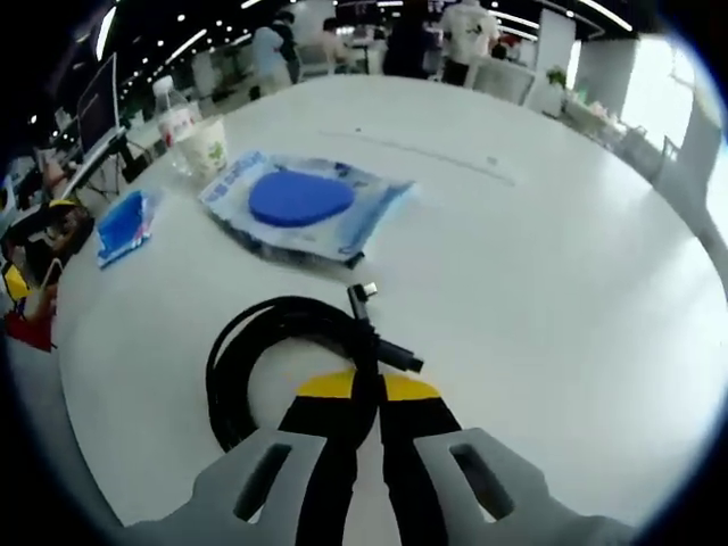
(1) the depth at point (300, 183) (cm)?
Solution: Looking through the camera, point (300, 183) is about 21.8 centimeters away.
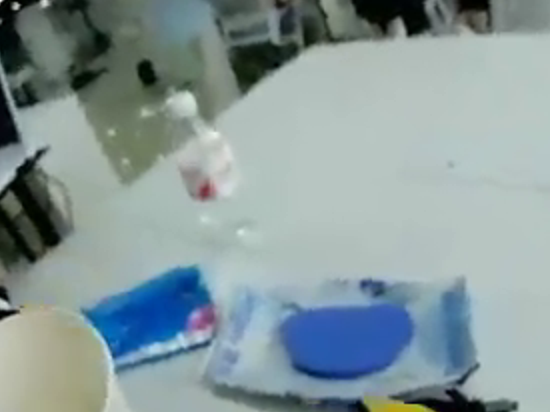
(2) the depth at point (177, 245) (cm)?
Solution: Looking through the camera, point (177, 245) is about 52.1 centimeters away.
